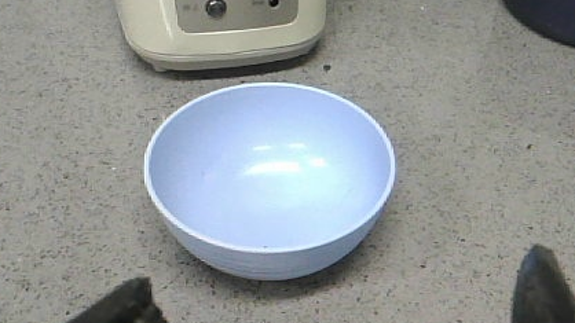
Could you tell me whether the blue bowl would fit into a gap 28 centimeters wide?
yep
